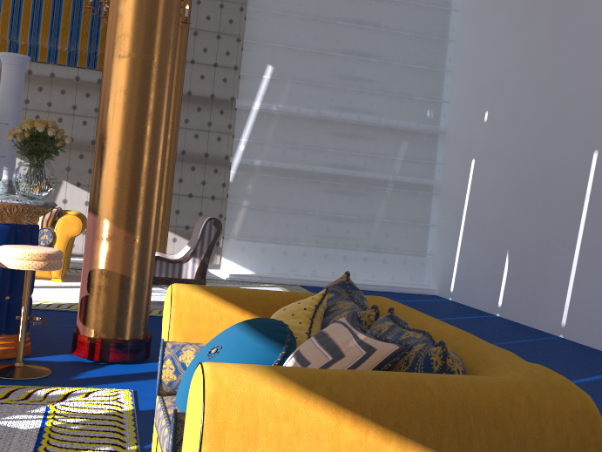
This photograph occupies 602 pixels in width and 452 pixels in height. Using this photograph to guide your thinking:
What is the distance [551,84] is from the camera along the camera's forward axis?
956cm

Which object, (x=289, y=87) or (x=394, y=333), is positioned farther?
(x=289, y=87)

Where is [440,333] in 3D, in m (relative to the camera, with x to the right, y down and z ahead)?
(0.47, 0.36, 2.60)

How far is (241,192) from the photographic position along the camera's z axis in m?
11.7

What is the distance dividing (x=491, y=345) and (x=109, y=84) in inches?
148

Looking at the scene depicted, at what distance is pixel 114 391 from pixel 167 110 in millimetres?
2007

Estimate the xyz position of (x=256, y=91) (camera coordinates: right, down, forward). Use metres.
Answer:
(-0.68, -2.04, 11.71)

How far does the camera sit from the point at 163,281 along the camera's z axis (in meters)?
8.13

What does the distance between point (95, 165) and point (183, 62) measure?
483cm

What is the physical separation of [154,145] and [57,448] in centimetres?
242

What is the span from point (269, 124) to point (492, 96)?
10.9ft

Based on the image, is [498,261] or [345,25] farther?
[345,25]

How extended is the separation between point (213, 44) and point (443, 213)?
4476 mm

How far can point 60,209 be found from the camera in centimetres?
984

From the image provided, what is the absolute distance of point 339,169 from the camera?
39.7 feet

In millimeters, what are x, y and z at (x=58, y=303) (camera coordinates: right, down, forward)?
(-2388, 763, 7671)

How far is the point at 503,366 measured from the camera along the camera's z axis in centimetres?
213

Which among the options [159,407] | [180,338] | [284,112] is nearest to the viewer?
[159,407]

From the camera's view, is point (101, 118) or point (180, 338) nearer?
point (180, 338)

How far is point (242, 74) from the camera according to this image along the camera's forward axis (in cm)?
1165

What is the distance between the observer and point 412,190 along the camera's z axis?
40.7ft

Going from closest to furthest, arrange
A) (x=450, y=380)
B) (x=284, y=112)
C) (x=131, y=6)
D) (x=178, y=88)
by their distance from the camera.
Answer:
(x=450, y=380) → (x=131, y=6) → (x=178, y=88) → (x=284, y=112)

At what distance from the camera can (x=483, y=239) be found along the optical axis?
10930 mm
